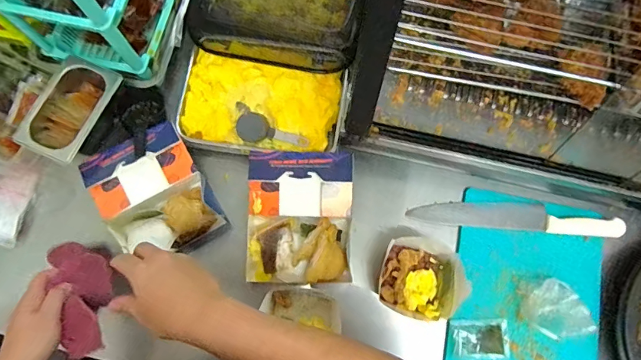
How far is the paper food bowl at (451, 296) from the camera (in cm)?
68.7
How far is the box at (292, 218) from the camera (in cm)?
72.4
